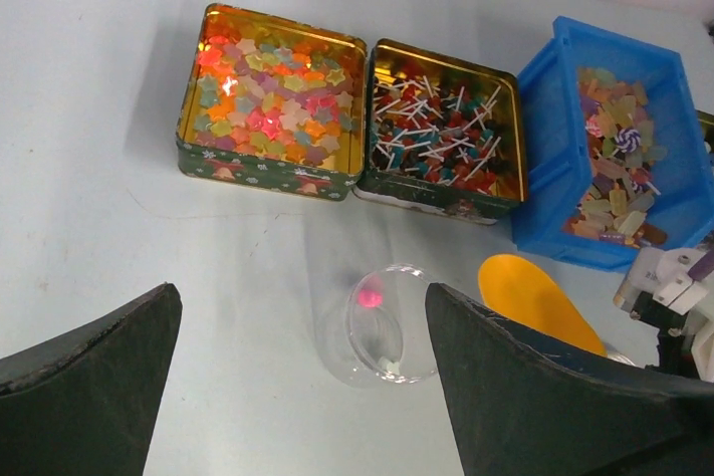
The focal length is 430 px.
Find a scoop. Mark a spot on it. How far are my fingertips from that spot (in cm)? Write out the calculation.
Where the fingertips would meet: pixel (298, 293), depth ~ 14.9 cm
Scoop: pixel (519, 290), depth ~ 32.9 cm
Forward = object depth - fingertip depth = 32.9 - 14.9 = 18.0 cm
Right of the fingertips ~ 16.6 cm
Down from the fingertips ~ 2.0 cm
Total distance = sqrt(forward**2 + right**2 + down**2) = sqrt(18.0**2 + 16.6**2 + 2.0**2) = 24.6 cm
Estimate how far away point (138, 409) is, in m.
0.11
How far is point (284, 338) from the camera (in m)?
0.38
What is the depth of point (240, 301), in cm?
38.5
